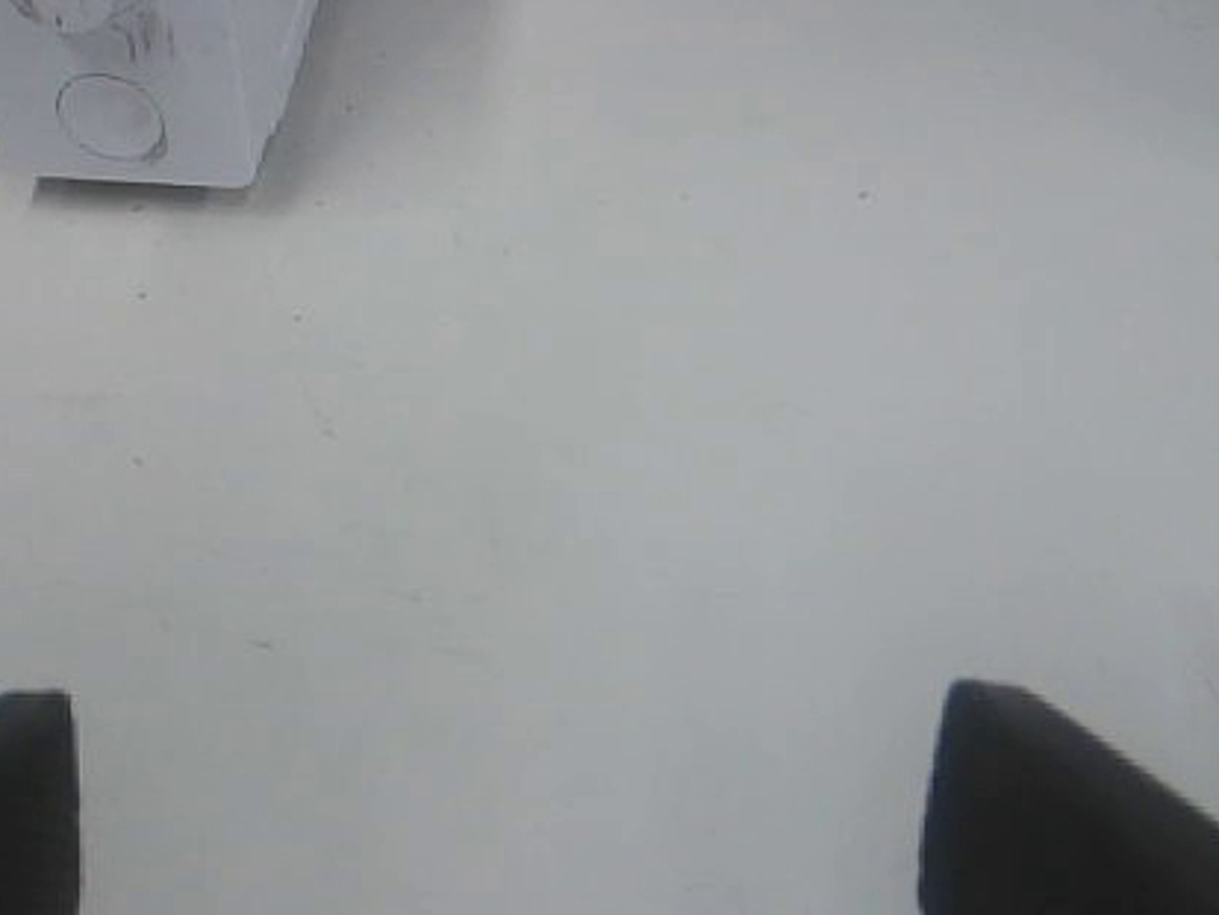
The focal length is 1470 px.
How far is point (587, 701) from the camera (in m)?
0.40
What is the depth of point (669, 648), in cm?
41.5
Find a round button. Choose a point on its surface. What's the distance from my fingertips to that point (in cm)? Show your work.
Where the fingertips would meet: pixel (505, 793), depth ≈ 12.0 cm
Round button: pixel (107, 113), depth ≈ 50.7 cm
Forward = object depth − fingertip depth = 50.7 − 12.0 = 38.7 cm
Right of the fingertips ≈ -13.6 cm
Down from the fingertips ≈ -13.4 cm
Distance = √(forward² + right² + down²) = √(38.7² + (-13.6)² + (-13.4)²) = 43.2 cm
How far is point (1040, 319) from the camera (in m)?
0.51
